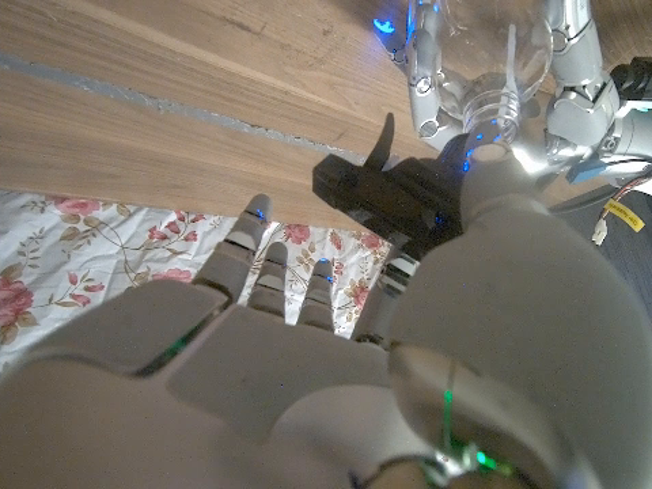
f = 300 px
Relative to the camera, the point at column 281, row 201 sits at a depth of 57.9 centimeters.
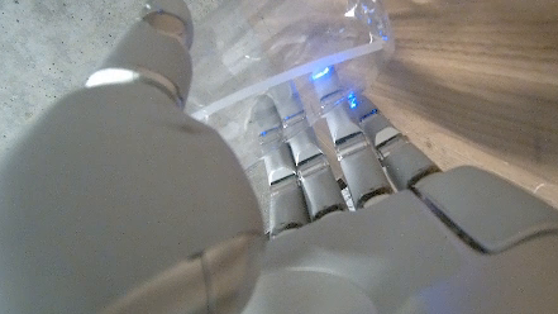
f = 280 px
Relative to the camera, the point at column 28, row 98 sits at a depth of 76.2 centimeters.
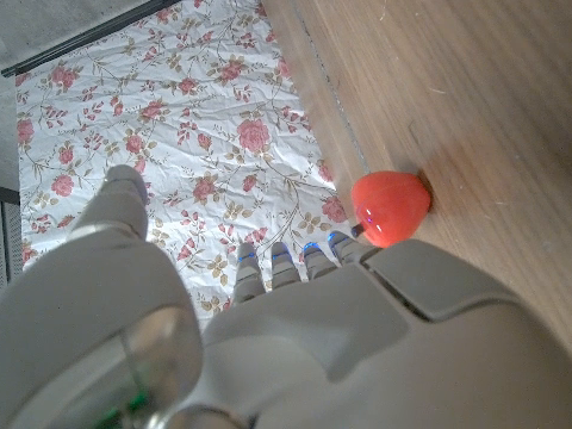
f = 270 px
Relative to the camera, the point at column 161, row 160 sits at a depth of 68.5 centimeters.
